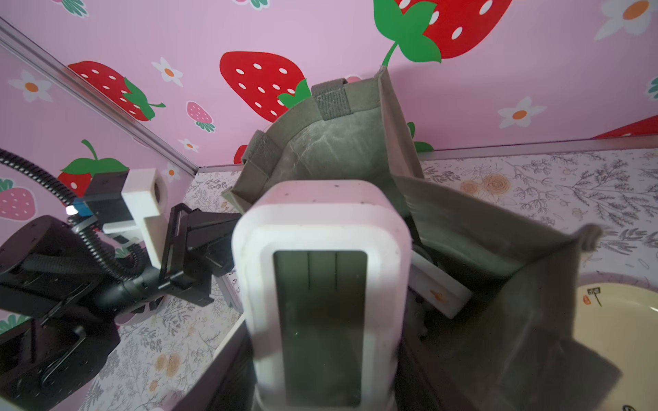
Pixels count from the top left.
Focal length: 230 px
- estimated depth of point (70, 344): 215 mm.
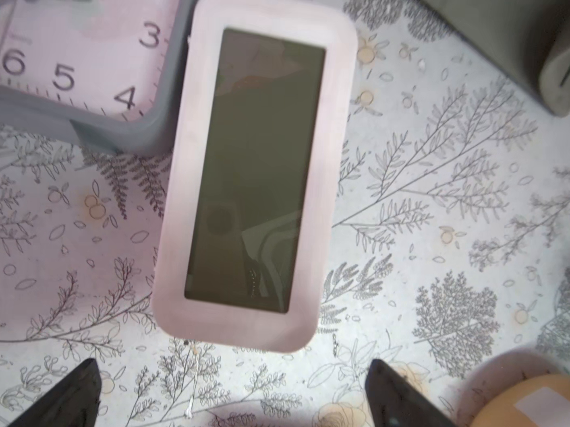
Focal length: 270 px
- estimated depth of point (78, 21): 103 mm.
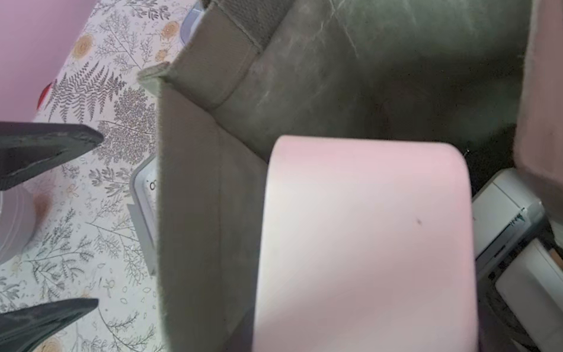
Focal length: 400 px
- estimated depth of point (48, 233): 618 mm.
